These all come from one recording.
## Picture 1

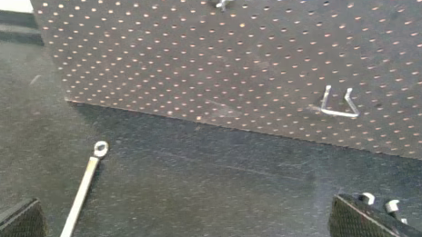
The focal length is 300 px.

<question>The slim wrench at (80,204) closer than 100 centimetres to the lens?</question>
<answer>yes</answer>
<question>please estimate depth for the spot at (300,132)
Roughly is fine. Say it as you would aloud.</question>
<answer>fifty centimetres</answer>
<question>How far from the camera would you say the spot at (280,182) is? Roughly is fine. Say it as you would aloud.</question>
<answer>forty-seven centimetres</answer>
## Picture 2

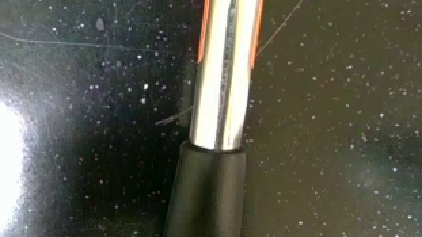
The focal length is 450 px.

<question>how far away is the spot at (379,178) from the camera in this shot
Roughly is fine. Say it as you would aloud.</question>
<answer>ten centimetres</answer>
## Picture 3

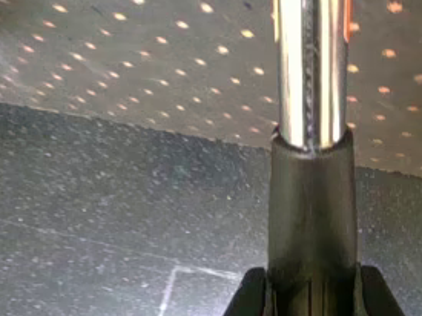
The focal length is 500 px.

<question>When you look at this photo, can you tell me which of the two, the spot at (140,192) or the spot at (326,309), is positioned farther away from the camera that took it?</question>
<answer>the spot at (140,192)</answer>
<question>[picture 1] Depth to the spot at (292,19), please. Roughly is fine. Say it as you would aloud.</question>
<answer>thirty-six centimetres</answer>
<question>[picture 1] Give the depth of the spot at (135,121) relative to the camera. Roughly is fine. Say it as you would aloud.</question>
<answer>fifty-two centimetres</answer>
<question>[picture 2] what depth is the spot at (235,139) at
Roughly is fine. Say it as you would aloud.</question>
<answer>nine centimetres</answer>
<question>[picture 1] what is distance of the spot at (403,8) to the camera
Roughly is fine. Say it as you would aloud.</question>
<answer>thirty-four centimetres</answer>
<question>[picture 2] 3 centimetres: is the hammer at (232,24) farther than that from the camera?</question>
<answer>yes</answer>
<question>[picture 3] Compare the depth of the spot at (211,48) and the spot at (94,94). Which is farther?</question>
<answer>the spot at (94,94)</answer>
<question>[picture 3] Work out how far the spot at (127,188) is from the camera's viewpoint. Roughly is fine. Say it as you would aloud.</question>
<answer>thirty-one centimetres</answer>
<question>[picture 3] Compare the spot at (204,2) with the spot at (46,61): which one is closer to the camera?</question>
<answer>the spot at (204,2)</answer>
